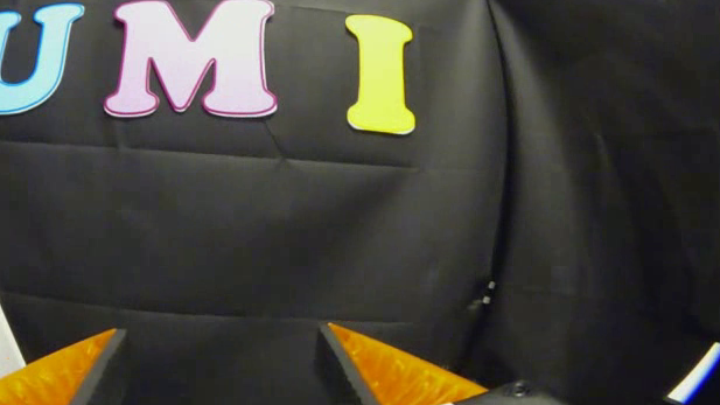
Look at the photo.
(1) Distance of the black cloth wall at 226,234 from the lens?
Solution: 71.7 cm
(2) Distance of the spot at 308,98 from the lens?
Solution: 78.3 cm
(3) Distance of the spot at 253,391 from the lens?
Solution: 73.2 cm
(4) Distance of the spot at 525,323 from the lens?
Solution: 84.8 cm
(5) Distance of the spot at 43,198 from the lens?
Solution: 58.0 cm
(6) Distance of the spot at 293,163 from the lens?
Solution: 76.7 cm
